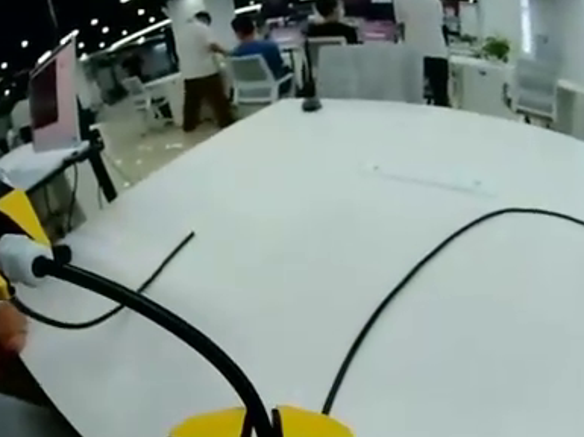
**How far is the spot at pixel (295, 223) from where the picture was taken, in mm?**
About 474 millimetres from the camera.

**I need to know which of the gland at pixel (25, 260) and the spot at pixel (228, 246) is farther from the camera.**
Looks like the spot at pixel (228, 246).

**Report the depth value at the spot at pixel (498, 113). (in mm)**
Close to 2660 millimetres.

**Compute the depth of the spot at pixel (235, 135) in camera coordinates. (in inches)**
The depth is 35.6 inches.

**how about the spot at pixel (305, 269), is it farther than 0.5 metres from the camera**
no

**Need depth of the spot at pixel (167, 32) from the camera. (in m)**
I'd say 4.839 metres.

